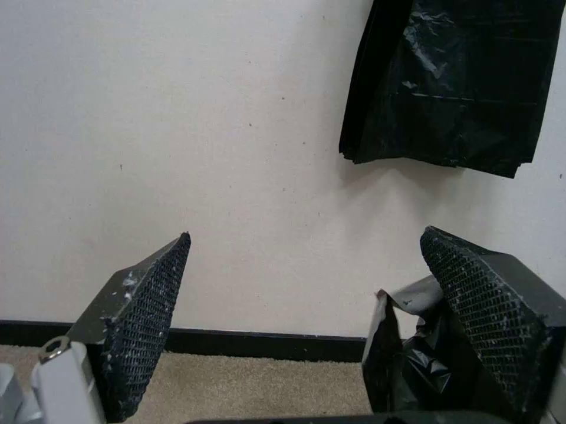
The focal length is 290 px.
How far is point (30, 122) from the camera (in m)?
0.537
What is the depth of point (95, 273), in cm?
63.6
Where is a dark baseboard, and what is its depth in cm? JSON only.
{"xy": [18, 333], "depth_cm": 67.2}
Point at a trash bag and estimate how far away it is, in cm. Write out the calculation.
Location: (451, 77)
Endpoints: (353, 71), (547, 89)
Apparent size = sqrt((547 - 353)**2 + (89 - 71)**2) = 195 px
Physical size ~ 29.1 cm
Distance from the camera = focal length * physical size / apparent size = 290 * 29.1 / 195 = 43.3 cm
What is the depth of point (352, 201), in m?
0.593
